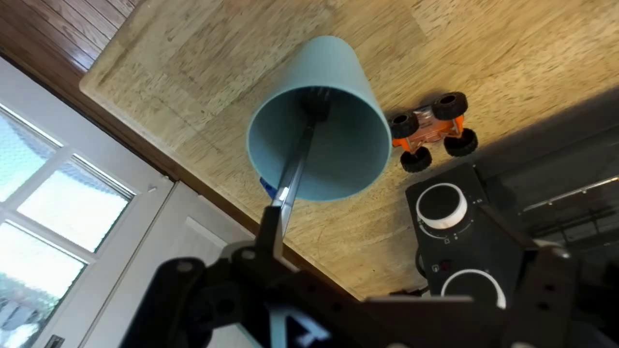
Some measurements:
[request] is the spot at (332, 179) behind the orange toy car near (431, 128) depth-wise
Return a boolean.
[reply] False
[request] what depth is the spot at (605, 234) at
Report lengths in centimetres. Number only.
[reply] 32.5
[request] Compare the depth of the spot at (523, 86) and the spot at (32, 36). Which is farther?
[reply] spot at (32, 36)
[request] Guess how far the spot at (217, 56) is from the lens. Report lengths in centimetres. Number only.
[reply] 32.4
